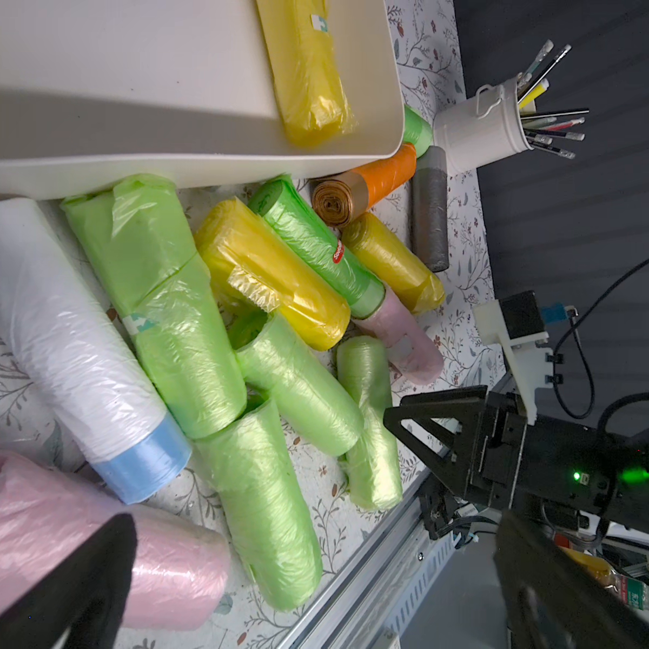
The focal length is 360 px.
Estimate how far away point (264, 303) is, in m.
0.248
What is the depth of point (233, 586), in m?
0.267
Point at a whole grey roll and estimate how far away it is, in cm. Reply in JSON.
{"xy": [430, 244], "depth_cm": 44.7}
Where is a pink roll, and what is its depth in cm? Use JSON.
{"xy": [416, 357], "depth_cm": 38.5}
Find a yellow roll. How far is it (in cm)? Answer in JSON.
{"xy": [260, 273], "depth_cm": 24.3}
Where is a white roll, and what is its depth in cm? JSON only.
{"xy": [1, 251], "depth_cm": 15.0}
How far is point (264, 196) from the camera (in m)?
0.272
